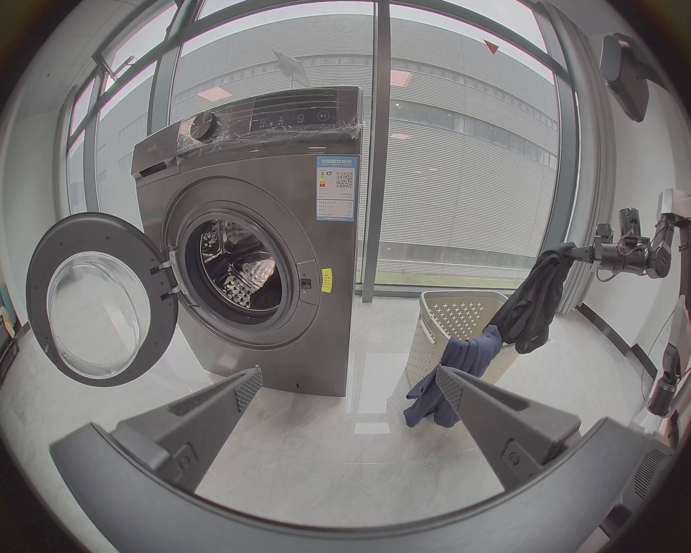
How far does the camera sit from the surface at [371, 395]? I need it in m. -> 0.613
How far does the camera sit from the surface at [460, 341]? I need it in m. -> 0.391
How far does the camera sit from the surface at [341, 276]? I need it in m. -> 0.373
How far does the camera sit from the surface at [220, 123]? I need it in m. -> 0.244
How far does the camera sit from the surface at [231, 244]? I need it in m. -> 0.690
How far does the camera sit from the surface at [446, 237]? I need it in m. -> 1.131
